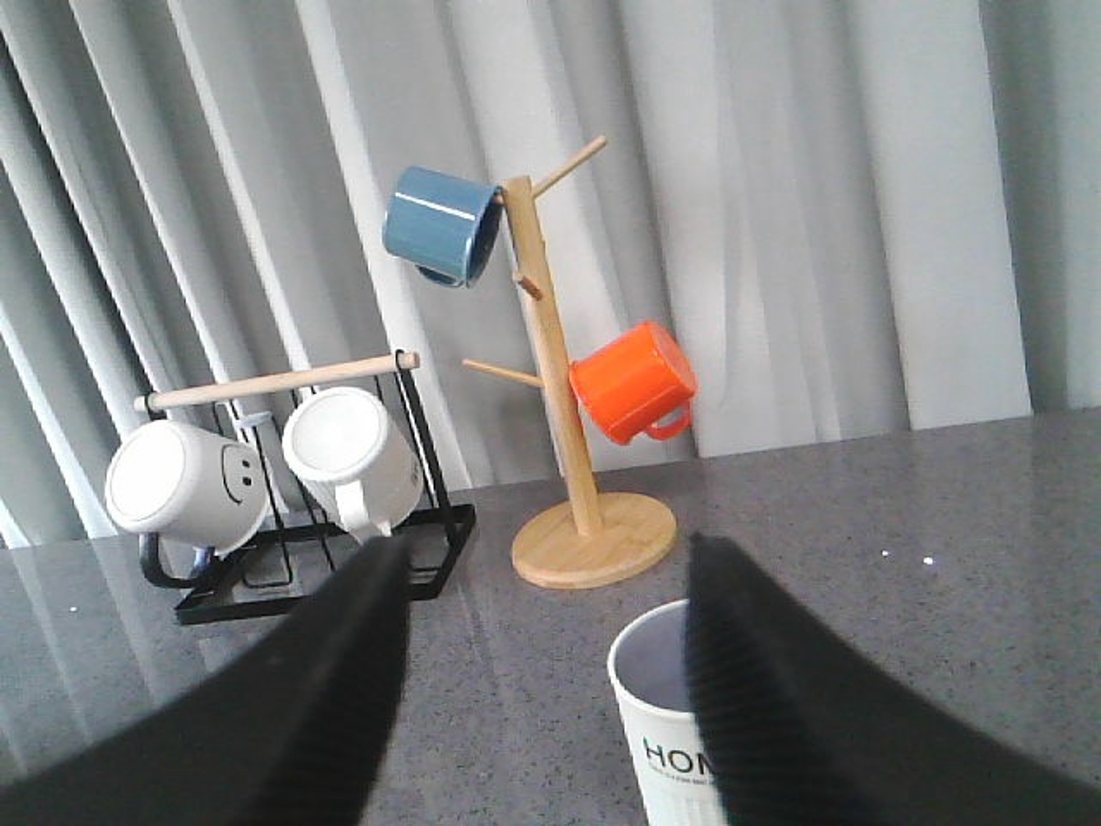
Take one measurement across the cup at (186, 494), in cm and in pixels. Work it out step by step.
True size: about 8.5 cm
Edges: (176, 540), (201, 431)
Size in pixels = sqrt((201 - 176)^2 + (540 - 431)^2) = 112 px
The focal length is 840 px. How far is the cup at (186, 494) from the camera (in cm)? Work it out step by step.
Depth = focal length * true size / size in pixels = 840 * 8.5 / 112 = 63.8 cm
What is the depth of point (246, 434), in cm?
72.5
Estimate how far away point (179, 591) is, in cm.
74.9
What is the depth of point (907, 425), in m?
0.767
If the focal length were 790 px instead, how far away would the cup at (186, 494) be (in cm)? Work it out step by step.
Depth = focal length * true size / size in pixels = 790 * 8.5 / 112 = 60.0 cm
